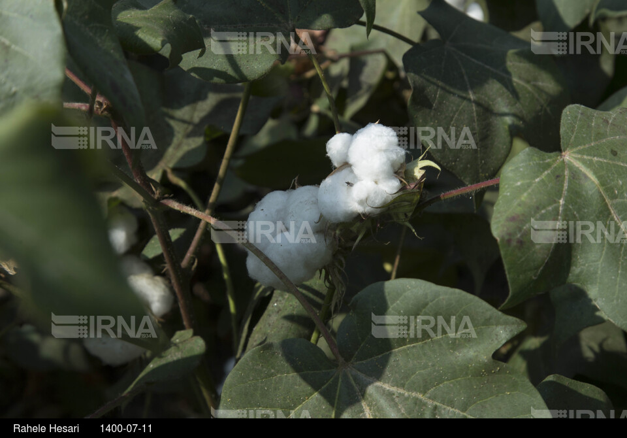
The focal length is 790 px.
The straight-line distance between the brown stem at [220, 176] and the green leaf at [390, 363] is 0.145 m.
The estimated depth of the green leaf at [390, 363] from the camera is 0.362 m.
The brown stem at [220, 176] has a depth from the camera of 0.436 m.
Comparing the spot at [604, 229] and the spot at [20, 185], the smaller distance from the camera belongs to the spot at [20, 185].
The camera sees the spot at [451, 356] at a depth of 0.356 m.
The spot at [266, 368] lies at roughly 0.362 m from the camera.
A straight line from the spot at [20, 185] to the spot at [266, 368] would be 0.159 m long.
